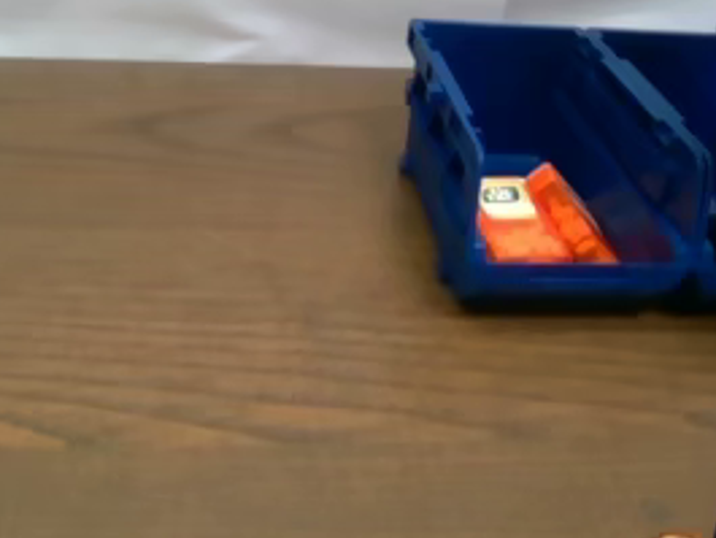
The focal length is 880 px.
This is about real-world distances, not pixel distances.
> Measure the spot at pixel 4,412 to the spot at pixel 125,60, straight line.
~34.4 centimeters
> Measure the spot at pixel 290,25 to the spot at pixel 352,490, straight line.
~38.3 centimeters
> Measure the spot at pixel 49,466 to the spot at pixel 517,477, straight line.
~17.1 centimeters
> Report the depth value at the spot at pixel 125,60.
~60.4 centimeters
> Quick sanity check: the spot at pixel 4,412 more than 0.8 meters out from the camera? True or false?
false
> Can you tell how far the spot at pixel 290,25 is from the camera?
~60.7 centimeters
